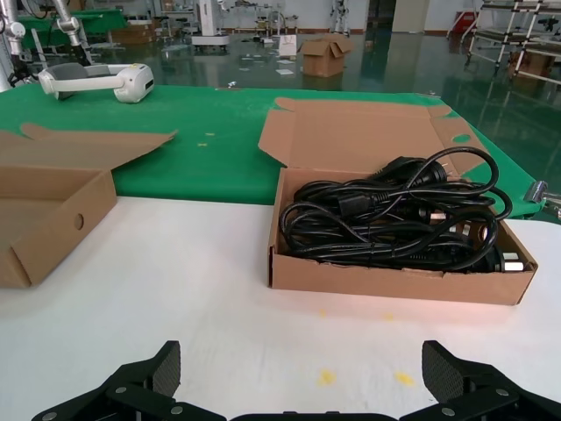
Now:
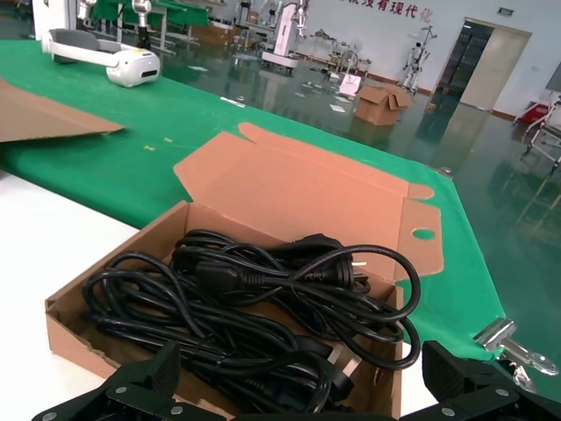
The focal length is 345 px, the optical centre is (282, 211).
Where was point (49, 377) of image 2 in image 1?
[283, 301]
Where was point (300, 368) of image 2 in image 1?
[447, 235]
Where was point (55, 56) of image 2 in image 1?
[60, 93]
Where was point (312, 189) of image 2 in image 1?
[361, 132]
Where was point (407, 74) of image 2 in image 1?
[336, 19]
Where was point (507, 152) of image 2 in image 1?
[449, 66]
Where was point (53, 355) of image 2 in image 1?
[270, 290]
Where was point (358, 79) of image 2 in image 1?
[294, 37]
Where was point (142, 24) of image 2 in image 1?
[75, 43]
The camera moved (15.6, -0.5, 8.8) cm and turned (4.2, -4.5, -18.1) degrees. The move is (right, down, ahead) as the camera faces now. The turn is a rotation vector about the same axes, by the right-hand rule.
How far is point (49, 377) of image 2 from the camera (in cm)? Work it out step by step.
In image 1: (283, 301)
Lens distortion: small
With the camera's turn undone = (283, 301) rotated by (-4.2, 4.5, 18.1) degrees = (277, 328)
Parallax in x = 277 - 49 = 228 px
Pixels from centre = 277 - 282 = -5 px
Depth = (focal length * move right - pixels from centre * move ahead) / parallax = (345 * 15.6 - (-5) * 8.8) / 228 = (5382 - (-44)) / 228 = 5426 / 228 = 23.8 cm
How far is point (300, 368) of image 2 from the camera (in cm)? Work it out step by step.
In image 1: (447, 235)
Lens distortion: small
With the camera's turn undone = (447, 235) rotated by (-4.2, 4.5, 18.1) degrees = (463, 319)
Parallax in x = 463 - 300 = 163 px
Pixels from centre = 463 - 282 = 181 px
Depth = (focal length * move right - pixels from centre * move ahead) / parallax = (345 * 15.6 - 181 * 8.8) / 163 = (5382 - 1592.8) / 163 = 3789.2 / 163 = 23.2 cm
